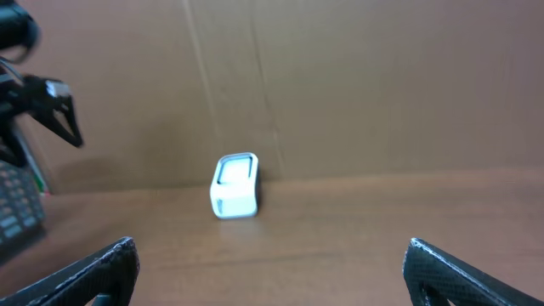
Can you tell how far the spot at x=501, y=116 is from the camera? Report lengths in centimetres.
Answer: 51.3
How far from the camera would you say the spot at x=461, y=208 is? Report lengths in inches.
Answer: 17.1
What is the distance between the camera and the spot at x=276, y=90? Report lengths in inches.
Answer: 23.8
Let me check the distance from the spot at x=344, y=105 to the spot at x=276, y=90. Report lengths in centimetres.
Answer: 14.9
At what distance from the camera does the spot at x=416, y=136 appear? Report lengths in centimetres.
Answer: 56.3
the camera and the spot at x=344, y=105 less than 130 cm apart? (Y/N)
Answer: Y
